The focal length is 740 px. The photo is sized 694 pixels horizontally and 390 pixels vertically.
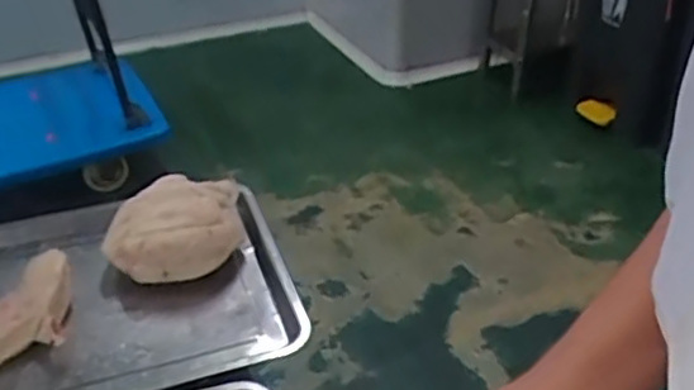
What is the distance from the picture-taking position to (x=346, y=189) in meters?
2.653

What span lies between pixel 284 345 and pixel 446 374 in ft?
3.768

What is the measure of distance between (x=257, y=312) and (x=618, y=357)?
50.5cm

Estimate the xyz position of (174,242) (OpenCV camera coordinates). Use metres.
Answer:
(-0.198, 0.054, 0.851)

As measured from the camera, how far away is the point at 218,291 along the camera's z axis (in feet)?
2.875

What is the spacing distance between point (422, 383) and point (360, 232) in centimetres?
69.0

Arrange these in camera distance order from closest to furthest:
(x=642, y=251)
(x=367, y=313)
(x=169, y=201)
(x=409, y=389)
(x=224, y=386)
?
(x=642, y=251) < (x=224, y=386) < (x=169, y=201) < (x=409, y=389) < (x=367, y=313)

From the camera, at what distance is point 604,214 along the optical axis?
2349 millimetres

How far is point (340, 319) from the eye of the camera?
2.019 metres

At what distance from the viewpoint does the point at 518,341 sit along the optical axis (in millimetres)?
1909

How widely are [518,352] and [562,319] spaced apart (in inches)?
6.94

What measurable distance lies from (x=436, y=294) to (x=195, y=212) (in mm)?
1348

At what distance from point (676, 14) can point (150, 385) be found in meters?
1.957

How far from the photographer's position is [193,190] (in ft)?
3.022

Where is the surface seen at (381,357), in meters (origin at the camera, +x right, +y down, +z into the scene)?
(0.091, 0.425, 1.936)

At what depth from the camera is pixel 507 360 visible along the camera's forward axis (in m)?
1.864

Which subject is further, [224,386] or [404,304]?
[404,304]

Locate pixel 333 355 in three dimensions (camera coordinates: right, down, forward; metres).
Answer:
(-0.034, 0.413, 1.909)

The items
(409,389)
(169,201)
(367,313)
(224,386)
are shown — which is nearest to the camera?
(224,386)

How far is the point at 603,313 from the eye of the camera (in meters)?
0.430

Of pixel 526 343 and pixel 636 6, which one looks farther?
pixel 636 6

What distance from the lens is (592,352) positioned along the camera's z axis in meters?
0.404
